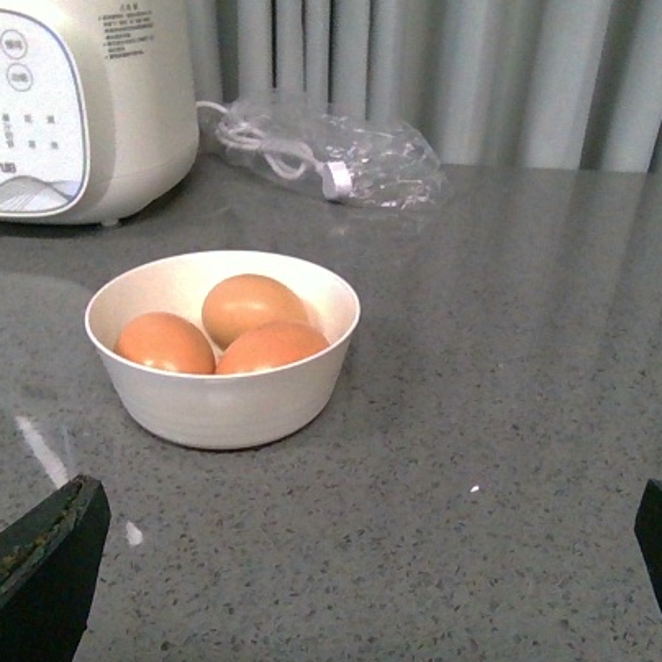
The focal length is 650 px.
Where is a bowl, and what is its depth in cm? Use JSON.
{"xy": [202, 412], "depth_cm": 25.0}
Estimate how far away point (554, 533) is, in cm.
23.7
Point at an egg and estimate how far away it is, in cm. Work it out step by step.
Pixel: (163, 341)
Edge pixels: (122, 334), (212, 349)
Apparent size = sqrt((212 - 122)**2 + (349 - 334)**2) = 91 px
Physical size ~ 3.8 cm
Depth = focal length * physical size / apparent size = 650 * 3.8 / 91 = 27.1 cm
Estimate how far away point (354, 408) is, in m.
0.302
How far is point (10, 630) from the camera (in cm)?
7.5
